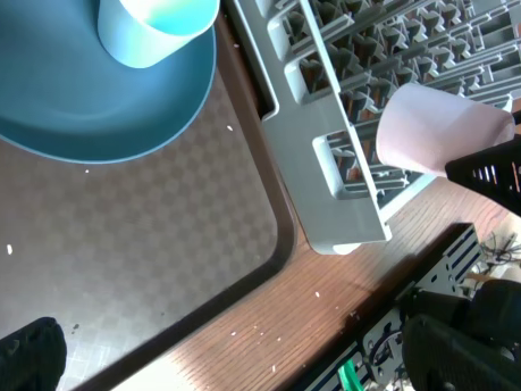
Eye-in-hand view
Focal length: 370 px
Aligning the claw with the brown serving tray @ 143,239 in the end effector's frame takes 7.4 cm to the left and 9.1 cm down.
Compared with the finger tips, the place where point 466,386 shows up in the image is lower.
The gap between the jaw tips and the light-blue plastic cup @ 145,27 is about 20.3 cm.
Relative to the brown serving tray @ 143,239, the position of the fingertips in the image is lower.
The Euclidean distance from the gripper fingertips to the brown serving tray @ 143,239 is 22.9 cm.
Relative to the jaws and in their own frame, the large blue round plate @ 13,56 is 15.8 cm to the left, 5.2 cm up and 21.4 cm forward.
